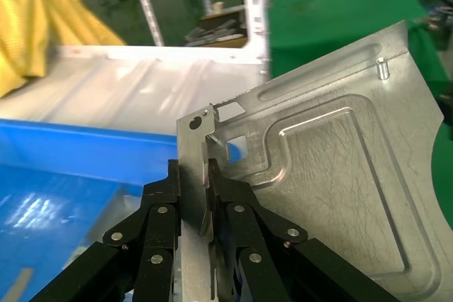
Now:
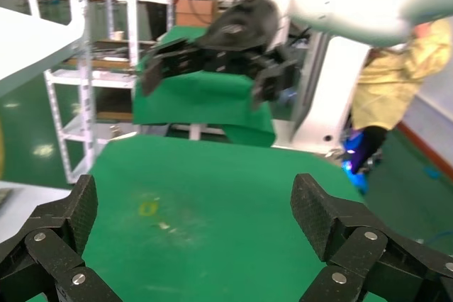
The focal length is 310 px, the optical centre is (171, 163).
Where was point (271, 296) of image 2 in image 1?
out of view
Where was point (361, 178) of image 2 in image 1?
out of view
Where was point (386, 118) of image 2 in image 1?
out of view
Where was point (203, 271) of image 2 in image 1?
out of view
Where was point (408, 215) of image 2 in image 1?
out of view
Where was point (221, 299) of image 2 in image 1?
out of view
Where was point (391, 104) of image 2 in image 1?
out of view
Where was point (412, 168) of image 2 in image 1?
out of view
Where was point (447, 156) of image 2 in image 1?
out of view
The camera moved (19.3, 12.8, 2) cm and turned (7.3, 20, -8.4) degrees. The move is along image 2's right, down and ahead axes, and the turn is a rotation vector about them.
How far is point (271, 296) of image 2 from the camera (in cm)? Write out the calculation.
Match in image 1: out of view, so can't triangulate
Depth: about 45.0 cm
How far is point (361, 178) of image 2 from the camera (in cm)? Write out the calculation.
Match in image 1: out of view, so can't triangulate
Depth: about 214.3 cm
